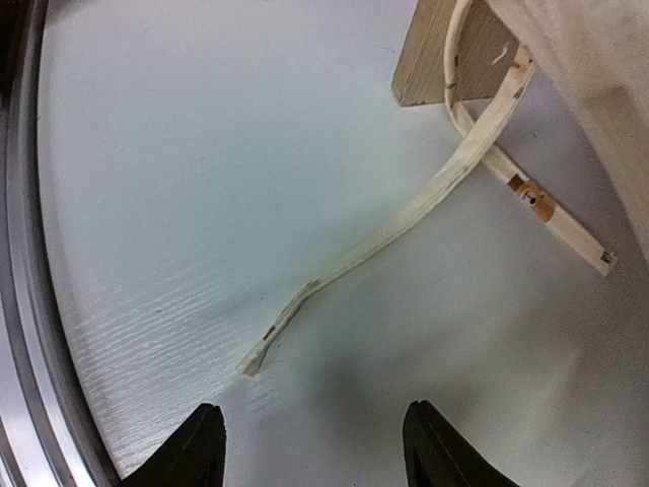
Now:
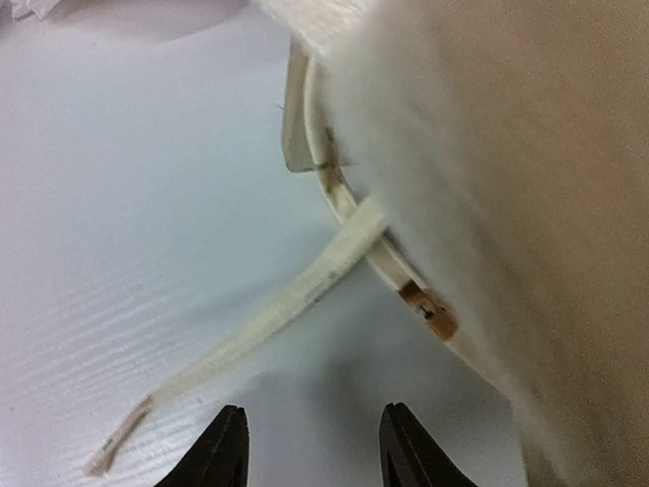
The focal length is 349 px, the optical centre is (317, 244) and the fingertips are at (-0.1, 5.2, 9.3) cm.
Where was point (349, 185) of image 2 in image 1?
[466, 107]
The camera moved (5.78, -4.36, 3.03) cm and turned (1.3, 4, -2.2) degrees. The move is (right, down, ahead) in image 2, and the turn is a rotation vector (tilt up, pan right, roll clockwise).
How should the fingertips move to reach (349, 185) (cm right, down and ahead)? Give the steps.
Same point in image 1: (466, 107)
Lens distortion: too large to triangulate
Estimated depth ≈ 14.4 cm
Right of the camera = (x - centre x) × depth / focal length = (349 - 317) × 14.4 / 349 = 1.3 cm
Down from the camera = (y - centre y) × depth / focal length = (185 - 244) × 14.4 / 349 = -2.4 cm
Offset = (right, down, depth) - fingertips = (1.3, -2.4, 14.4) - (-0.1, 5.2, 9.3) = (1.4, -7.6, 5.1) cm
Between the fingers? no
